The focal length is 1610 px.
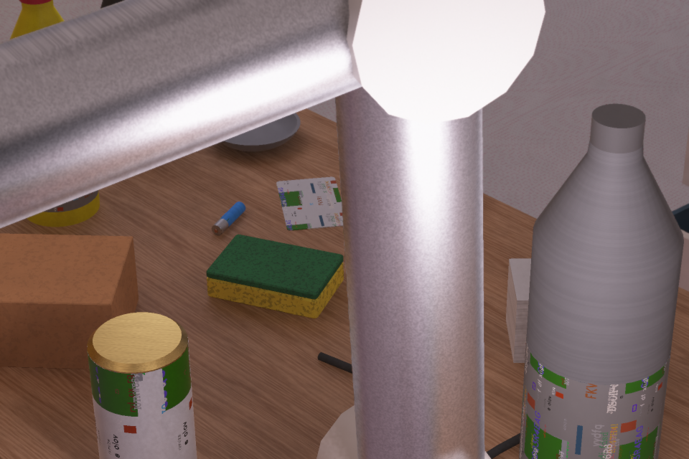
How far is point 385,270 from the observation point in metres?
0.783

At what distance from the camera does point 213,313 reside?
1.288 m

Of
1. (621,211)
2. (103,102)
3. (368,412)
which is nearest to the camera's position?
(103,102)

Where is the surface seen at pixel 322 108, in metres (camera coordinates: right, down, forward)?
(-0.044, -0.243, 3.221)

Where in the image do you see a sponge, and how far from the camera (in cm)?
(275, 276), 128.7 cm

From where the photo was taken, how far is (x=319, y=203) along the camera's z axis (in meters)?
1.432

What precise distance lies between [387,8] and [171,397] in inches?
17.25

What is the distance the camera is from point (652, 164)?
3.015 metres

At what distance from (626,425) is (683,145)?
2180 mm

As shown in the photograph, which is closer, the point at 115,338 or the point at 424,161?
the point at 424,161

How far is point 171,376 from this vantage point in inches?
40.90

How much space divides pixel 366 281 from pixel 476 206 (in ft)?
0.218

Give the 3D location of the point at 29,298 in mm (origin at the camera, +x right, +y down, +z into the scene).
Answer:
(-235, 52, 1199)

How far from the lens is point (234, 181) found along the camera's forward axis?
57.79 inches

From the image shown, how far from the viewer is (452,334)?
806 millimetres

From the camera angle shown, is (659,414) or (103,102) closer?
(103,102)

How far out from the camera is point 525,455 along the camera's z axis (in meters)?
1.017

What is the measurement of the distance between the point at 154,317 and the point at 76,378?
0.174m

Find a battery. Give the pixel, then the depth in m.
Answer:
[228,218], 1.395 m
